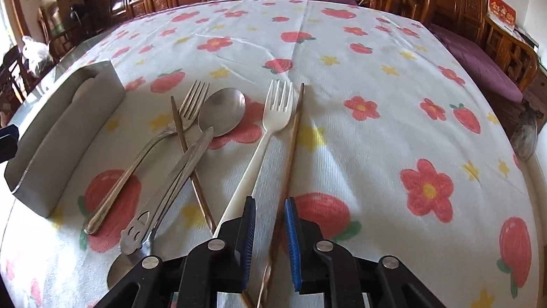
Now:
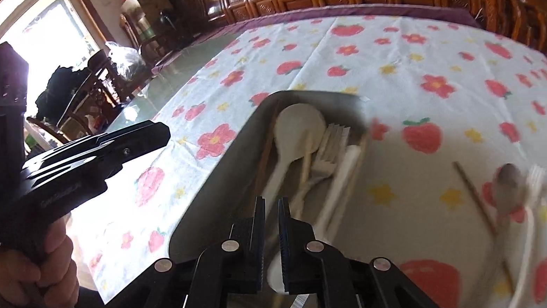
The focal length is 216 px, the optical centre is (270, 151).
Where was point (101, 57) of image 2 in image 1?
[15, 52]
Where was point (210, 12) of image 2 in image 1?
[114, 8]
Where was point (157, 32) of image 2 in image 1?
[66, 27]
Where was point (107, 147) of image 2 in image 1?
moved
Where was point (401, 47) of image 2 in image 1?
[214, 22]
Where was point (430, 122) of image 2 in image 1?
[181, 71]
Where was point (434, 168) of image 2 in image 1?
[158, 103]
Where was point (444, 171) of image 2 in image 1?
[165, 103]
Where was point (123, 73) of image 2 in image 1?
[33, 69]
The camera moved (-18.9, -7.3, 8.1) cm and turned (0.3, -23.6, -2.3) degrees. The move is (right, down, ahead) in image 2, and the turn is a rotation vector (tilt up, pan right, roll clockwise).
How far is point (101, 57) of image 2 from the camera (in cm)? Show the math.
Same point in image 1: (15, 52)
Lens distortion: too large to triangulate
Estimated depth ≈ 86.5 cm
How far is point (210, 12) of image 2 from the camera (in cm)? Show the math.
Same point in image 1: (114, 8)
Lens distortion: too large to triangulate
Estimated depth ≈ 143.4 cm
